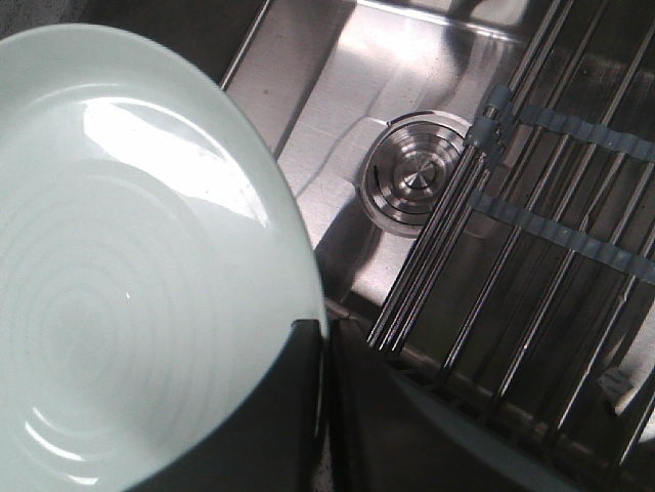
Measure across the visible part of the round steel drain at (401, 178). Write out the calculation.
Physical span: about 13.4 cm
Opposite edges: (378, 225), (436, 112)
Span in the image = sqrt((436 - 378)^2 + (225 - 112)^2) = 127 px
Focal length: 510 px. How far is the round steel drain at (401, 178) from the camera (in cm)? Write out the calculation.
Depth = focal length * physical span / span in the image = 510 * 13.4 / 127 = 53.8 cm
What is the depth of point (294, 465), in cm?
6.2
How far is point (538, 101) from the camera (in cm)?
39.5
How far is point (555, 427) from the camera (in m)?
0.322
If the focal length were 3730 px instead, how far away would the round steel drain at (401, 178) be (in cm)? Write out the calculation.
Depth = focal length * physical span / span in the image = 3730 * 13.4 / 127 = 393.6 cm
